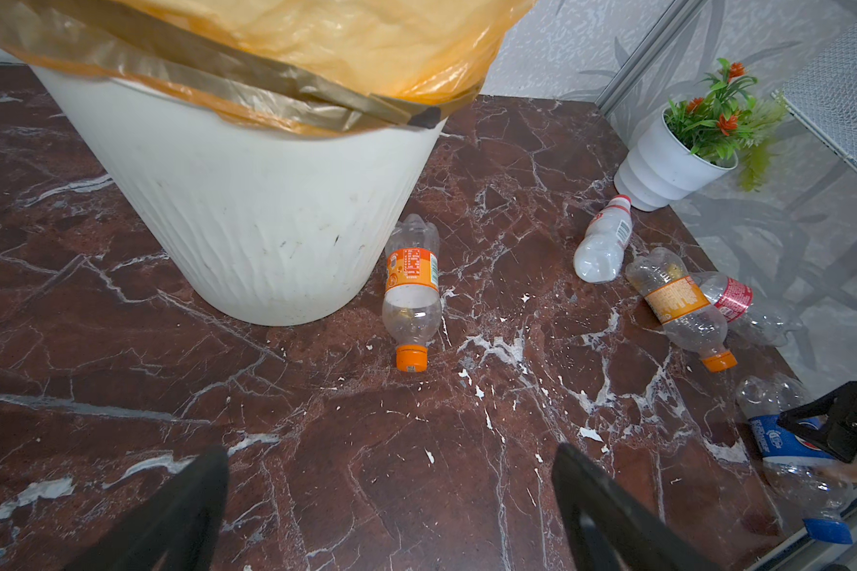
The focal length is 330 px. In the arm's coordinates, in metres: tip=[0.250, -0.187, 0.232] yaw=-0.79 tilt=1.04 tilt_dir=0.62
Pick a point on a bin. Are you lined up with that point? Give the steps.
Bin: at (254, 216)
Spot straight below the gripper: (324, 481)
Error right in the picture ~ -0.063 m
Error up in the picture ~ 0.111 m
Picture right, in the arm's axes = (cos(yaw), sin(yaw)) = (cos(-0.79), sin(-0.79)) = (0.704, -0.710)
Picture up, in the arm's axes = (-sin(yaw), cos(yaw)) = (0.710, 0.704)
Move = error right * picture right + error up * picture up = -0.063 * (0.704, -0.710) + 0.111 * (0.710, 0.704) = (0.034, 0.123) m
Target = tip + move = (0.250, -0.187) + (0.034, 0.123) = (0.284, -0.064) m
Distance to move = sqrt(0.034**2 + 0.123**2) = 0.128 m
Lined up (within 0.02 m)? 0.128 >= 0.02, so no
